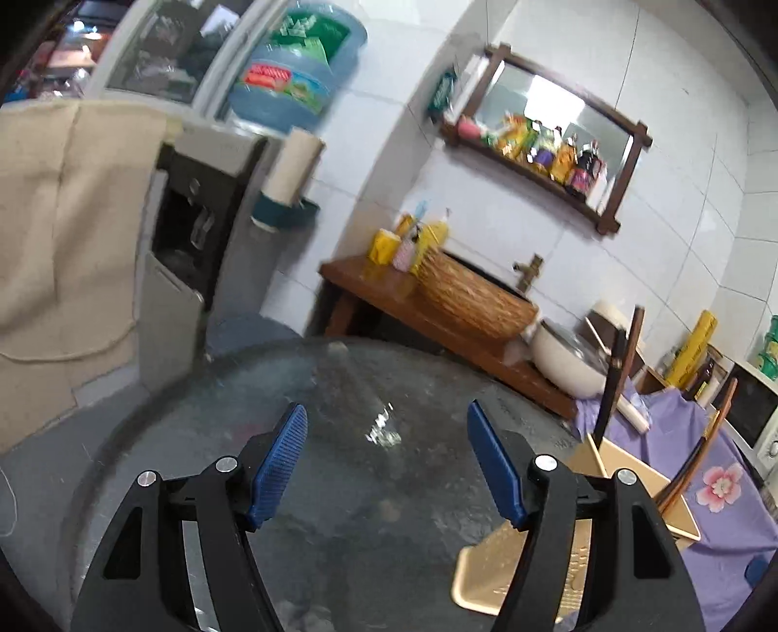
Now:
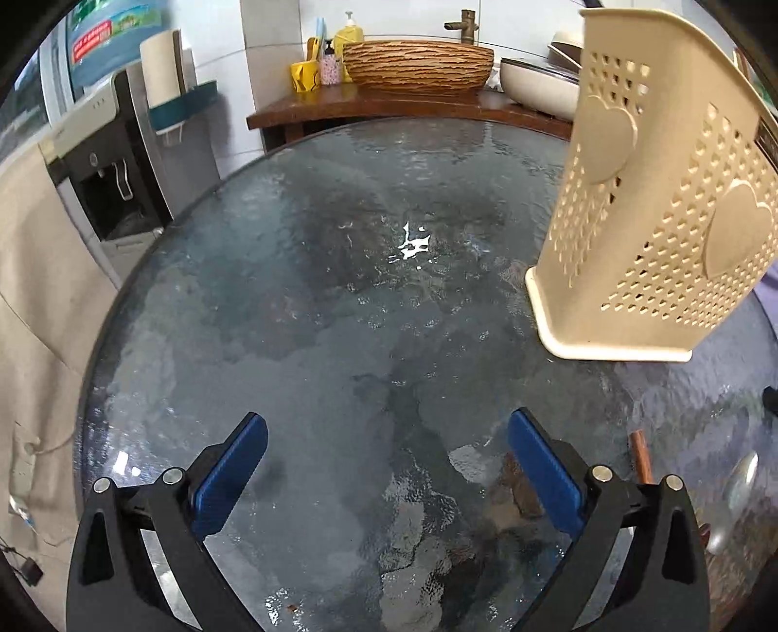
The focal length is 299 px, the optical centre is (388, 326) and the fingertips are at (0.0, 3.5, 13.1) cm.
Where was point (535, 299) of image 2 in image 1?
[459, 568]
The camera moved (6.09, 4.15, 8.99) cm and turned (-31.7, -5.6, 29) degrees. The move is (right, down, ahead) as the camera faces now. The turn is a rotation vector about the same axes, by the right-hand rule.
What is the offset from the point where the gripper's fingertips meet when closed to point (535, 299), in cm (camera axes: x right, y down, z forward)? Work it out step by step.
Same point in image 1: (459, 568)
Lens distortion: too large to triangulate
Depth ≈ 14.8 cm
Right of the camera ≈ 7.9 cm
Down from the camera ≈ -1.5 cm
Offset = (right, down, depth) − fingertips = (7.9, -1.5, 14.8) − (0.0, 3.5, 13.1) = (7.9, -5.0, 1.7) cm
Would closing now pinch that exact spot? no
